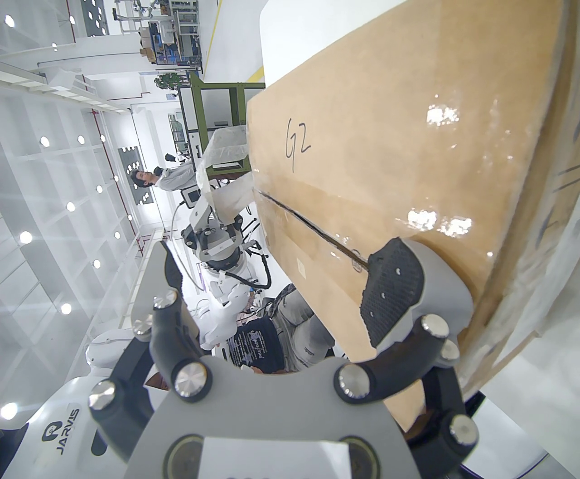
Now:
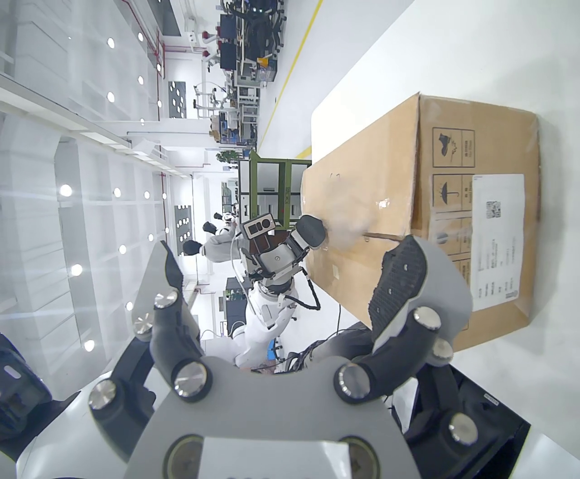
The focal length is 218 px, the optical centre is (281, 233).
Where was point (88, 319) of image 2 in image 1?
[55, 284]
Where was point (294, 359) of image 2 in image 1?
[269, 304]
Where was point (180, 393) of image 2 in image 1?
on the gripper
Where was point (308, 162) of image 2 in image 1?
[262, 86]
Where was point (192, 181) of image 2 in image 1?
[133, 116]
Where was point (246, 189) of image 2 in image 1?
[194, 126]
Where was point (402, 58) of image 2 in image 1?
out of view
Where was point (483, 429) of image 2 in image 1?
hidden
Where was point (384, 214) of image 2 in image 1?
hidden
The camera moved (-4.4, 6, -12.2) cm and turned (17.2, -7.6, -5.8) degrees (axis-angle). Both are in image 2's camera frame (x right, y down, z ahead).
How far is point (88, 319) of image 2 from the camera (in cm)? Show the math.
Same point in image 1: (55, 284)
Lens distortion: too large to triangulate
Depth by eye ≈ 447.9 cm
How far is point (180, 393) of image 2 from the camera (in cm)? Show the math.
Same point in image 1: it moves with the camera, so can't triangulate
Depth by eye ≈ 5.2 cm
